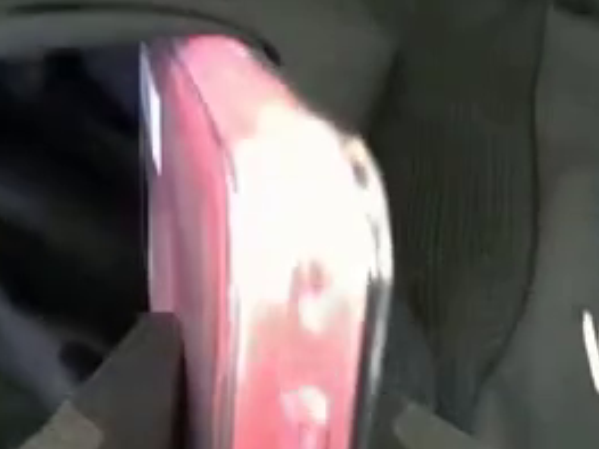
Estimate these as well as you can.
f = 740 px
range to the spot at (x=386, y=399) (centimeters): 7.8
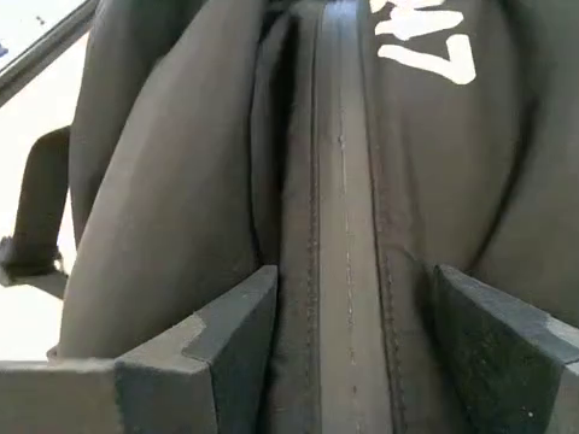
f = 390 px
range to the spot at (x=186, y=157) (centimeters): 10.2
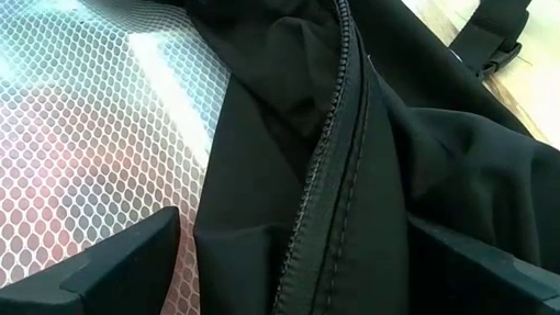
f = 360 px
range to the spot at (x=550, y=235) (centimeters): 10.4
